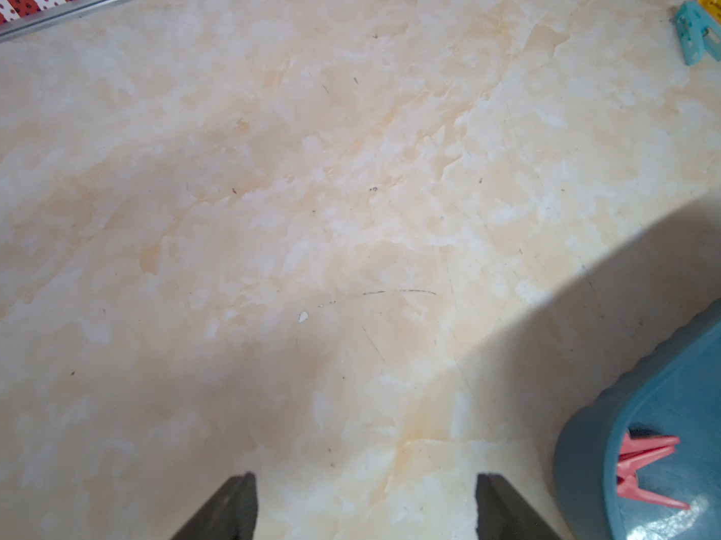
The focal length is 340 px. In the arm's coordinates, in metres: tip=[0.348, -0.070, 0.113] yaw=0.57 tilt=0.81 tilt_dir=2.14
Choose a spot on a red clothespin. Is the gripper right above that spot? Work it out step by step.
Red clothespin: pixel (640, 452)
Spot straight below the gripper: (364, 460)
Gap right in the picture ≈ 0.150 m
Gap up in the picture ≈ 0.005 m
Picture right, in the arm's axes = (cos(yaw), sin(yaw)) = (cos(0.57), sin(0.57)) = (0.842, 0.540)
Picture up, in the arm's axes = (-sin(yaw), cos(yaw)) = (-0.540, 0.842)
Move = gap right × picture right + gap up × picture up = 0.150 × (0.842, 0.540) + 0.005 × (-0.540, 0.842) = (0.124, 0.085) m
Goal = tip + move = (0.348, -0.070) + (0.124, 0.085) = (0.472, 0.015) m
Length of the move = √(0.124² + 0.085²) = 0.150 m
Lined up (within 0.02 m)? 0.150 ≥ 0.02, so no
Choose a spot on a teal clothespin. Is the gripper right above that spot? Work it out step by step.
Teal clothespin: pixel (704, 34)
Spot straight below the gripper: (364, 460)
Gap right in the picture ≈ 0.277 m
Gap up in the picture ≈ 0.297 m
Picture right, in the arm's axes = (cos(yaw), sin(yaw)) = (cos(0.57), sin(0.57)) = (0.842, 0.540)
Picture up, in the arm's axes = (-sin(yaw), cos(yaw)) = (-0.540, 0.842)
Move = gap right × picture right + gap up × picture up = 0.277 × (0.842, 0.540) + 0.297 × (-0.540, 0.842) = (0.073, 0.400) m
Goal = tip + move = (0.348, -0.070) + (0.073, 0.400) = (0.421, 0.330) m
Length of the move = √(0.073² + 0.400²) = 0.407 m
Lined up (within 0.02 m)? 0.407 ≥ 0.02, so no
